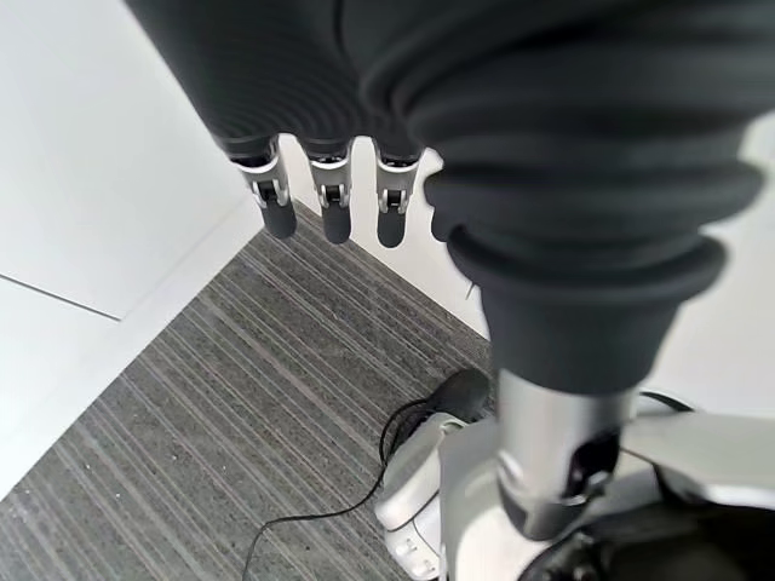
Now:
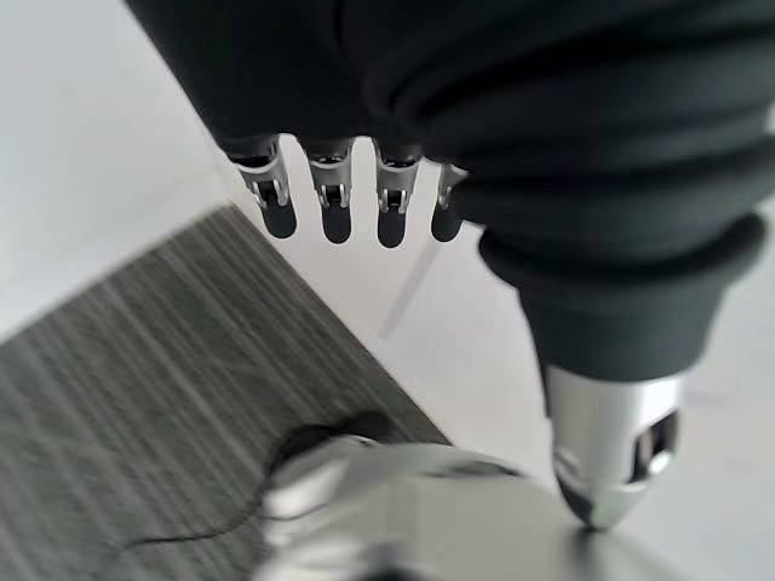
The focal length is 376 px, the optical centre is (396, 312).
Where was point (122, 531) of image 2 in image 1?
[259, 512]
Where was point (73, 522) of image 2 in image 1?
[219, 508]
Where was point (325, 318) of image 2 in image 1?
[401, 292]
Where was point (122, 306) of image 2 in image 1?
[222, 314]
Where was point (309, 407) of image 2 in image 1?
[403, 378]
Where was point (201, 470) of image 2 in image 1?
[317, 450]
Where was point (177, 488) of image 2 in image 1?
[300, 468]
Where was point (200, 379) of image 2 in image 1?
[300, 368]
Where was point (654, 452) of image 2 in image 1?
on the gripper
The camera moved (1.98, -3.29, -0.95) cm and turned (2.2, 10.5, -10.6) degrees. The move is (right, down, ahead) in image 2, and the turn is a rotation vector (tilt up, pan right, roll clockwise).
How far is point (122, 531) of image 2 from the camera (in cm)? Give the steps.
Match in image 1: (259, 512)
Lens distortion: small
Without the rotation = (259, 512) rotated by (-2.2, -10.5, 10.6) degrees = (129, 513)
Disparity in y = 513 - 531 = -18 px
Pixels from centre = 513 - 312 = 201 px
Depth = (focal length × move down - pixels from centre × move ahead) / disparity = (376 × (-3.29) - 201 × (-0.95)) / (-18) = (-1237.04 - (-190.95)) / (-18) = -1046.09 / (-18) = 58.1 cm
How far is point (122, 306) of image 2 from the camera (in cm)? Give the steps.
Match in image 1: (222, 314)
Lens distortion: small
Without the rotation = (222, 314) rotated by (-2.2, -10.5, 10.6) degrees = (132, 287)
Disparity in y = 287 - 306 = -19 px
Pixels from centre = 287 - 312 = -25 px
Depth = (focal length × move down - pixels from centre × move ahead) / disparity = (376 × (-3.29) - (-25) × (-0.95)) / (-19) = (-1237.04 - 23.75) / (-19) = -1260.79 / (-19) = 66.4 cm
